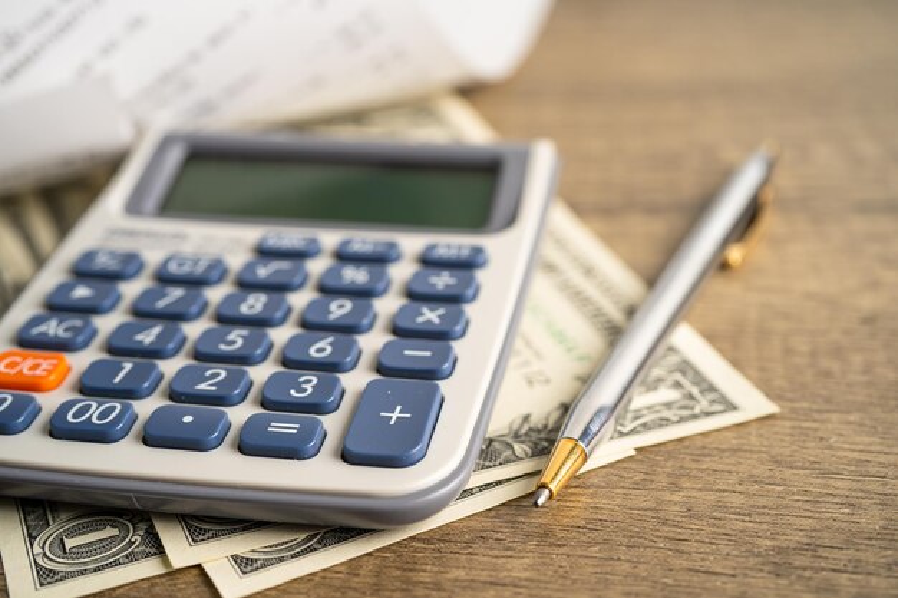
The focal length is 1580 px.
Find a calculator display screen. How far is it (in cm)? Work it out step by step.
Position in the image: (334, 192)
Edge pixels: (171, 187), (492, 198)
Span in the image = sqrt((492 - 171)^2 + (198 - 187)^2) = 321 px
Physical span ≈ 8.8 cm
Depth = focal length * physical span / span in the image = 1580 * 8.8 / 321 = 43.3 cm
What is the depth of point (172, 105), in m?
0.476
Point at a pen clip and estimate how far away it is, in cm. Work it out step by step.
Position in the image: (750, 230)
Edge pixels: (729, 268), (772, 187)
Span in the image = sqrt((772 - 729)^2 + (268 - 187)^2) = 92 px
Physical span ≈ 2.5 cm
Depth = focal length * physical span / span in the image = 1580 * 2.5 / 92 = 42.9 cm
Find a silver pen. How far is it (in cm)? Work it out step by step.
Position in the image: (660, 316)
Edge pixels: (534, 502), (775, 152)
Span in the image = sqrt((775 - 534)^2 + (502 - 152)^2) = 425 px
Physical span ≈ 10.5 cm
Depth = focal length * physical span / span in the image = 1580 * 10.5 / 425 = 39.0 cm
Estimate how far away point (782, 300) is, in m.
0.413
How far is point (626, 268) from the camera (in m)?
0.430
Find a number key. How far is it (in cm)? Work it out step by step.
Position in the image: (92, 420)
Edge pixels: (50, 422), (136, 418)
Span in the image = sqrt((136 - 50)^2 + (422 - 418)^2) = 86 px
Physical span ≈ 1.9 cm
Depth = focal length * physical span / span in the image = 1580 * 1.9 / 86 = 34.9 cm
